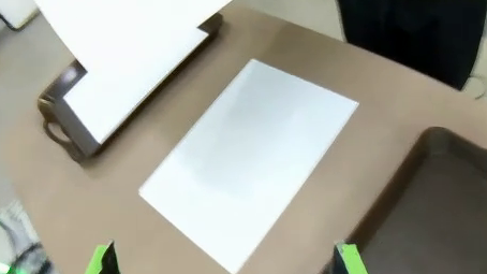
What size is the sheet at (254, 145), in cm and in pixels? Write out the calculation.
Real size ≈ 29.5 cm
Endpoints: (185, 235), (304, 81)
Size in the image = √((304 − 185)² + (235 − 81)²) = 195 px
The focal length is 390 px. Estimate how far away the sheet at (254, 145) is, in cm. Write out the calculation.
Distance = focal length × real size ÷ size in the image = 390 × 29.5 ÷ 195 = 59.0 cm
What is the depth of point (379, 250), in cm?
41.7
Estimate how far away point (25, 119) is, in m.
0.845
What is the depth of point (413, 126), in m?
0.488
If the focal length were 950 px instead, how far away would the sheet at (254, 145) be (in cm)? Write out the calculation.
Distance = focal length × real size ÷ size in the image = 950 × 29.5 ÷ 195 = 143.7 cm
